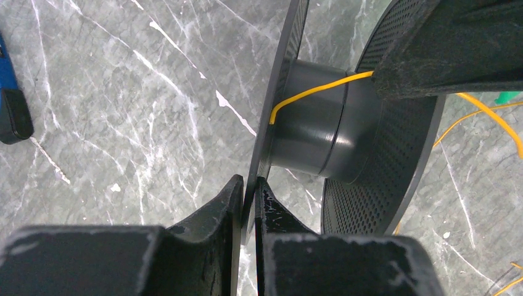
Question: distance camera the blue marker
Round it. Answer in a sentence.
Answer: The depth is 0.32 m.

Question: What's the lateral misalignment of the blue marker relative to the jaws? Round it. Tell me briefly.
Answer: Estimate: 0.29 m to the left.

